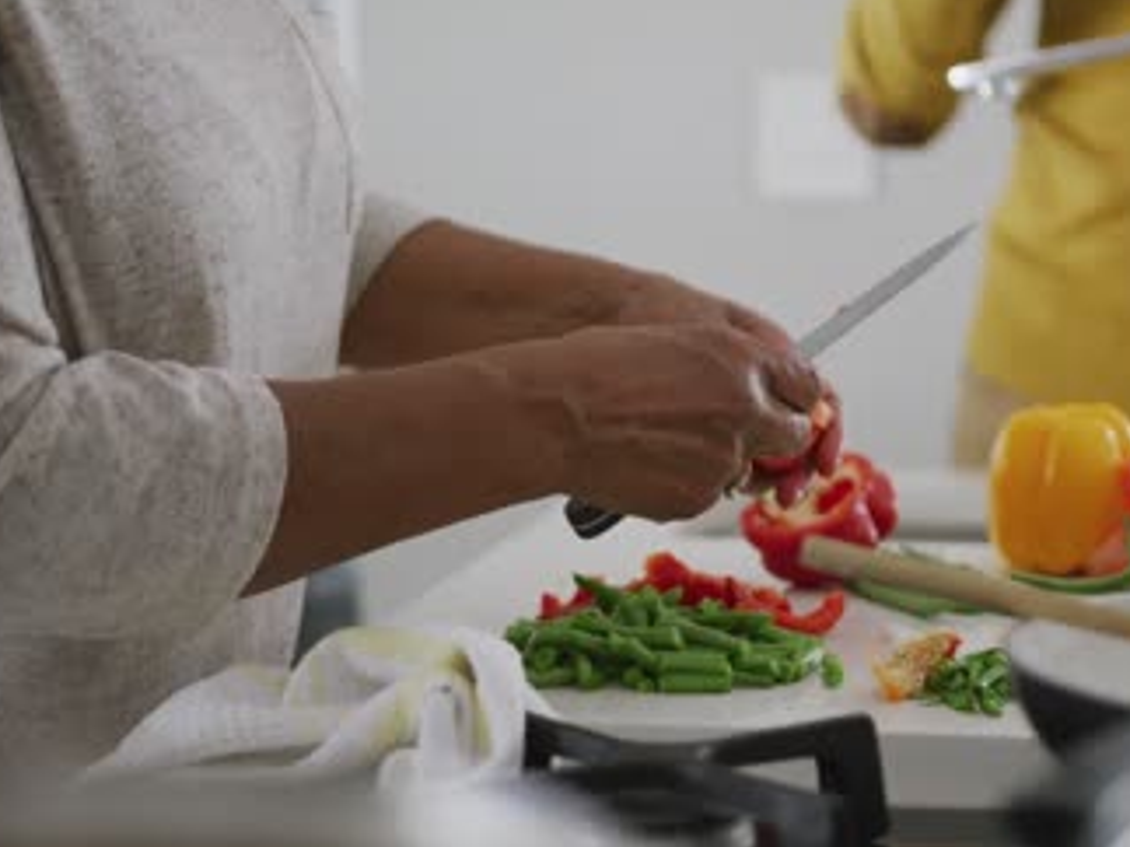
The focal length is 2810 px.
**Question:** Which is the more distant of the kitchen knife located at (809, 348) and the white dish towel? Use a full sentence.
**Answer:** Between the kitchen knife located at (809, 348) and the white dish towel, the greater distance from the camera belongs to the kitchen knife.

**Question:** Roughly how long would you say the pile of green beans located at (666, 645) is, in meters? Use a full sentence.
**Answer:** Taking its longest dimension, the pile of green beans located at (666, 645) measures about 0.15 m.

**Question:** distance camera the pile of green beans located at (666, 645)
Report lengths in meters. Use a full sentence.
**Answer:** The pile of green beans located at (666, 645) has a depth from the camera of 1.24 m.

